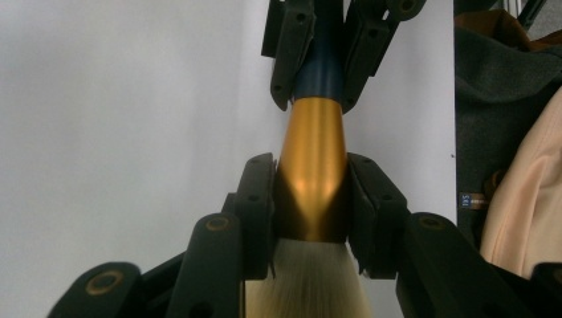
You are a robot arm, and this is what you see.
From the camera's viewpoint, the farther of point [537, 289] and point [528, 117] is point [528, 117].
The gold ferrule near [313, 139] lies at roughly eight centimetres from the camera.
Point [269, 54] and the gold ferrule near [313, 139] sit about five centimetres from each other.
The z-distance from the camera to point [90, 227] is thirteen centimetres.
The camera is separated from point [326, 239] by eight centimetres.
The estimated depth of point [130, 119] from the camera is fifteen centimetres.
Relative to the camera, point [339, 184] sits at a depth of eight centimetres.
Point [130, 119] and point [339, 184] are twelve centimetres apart.
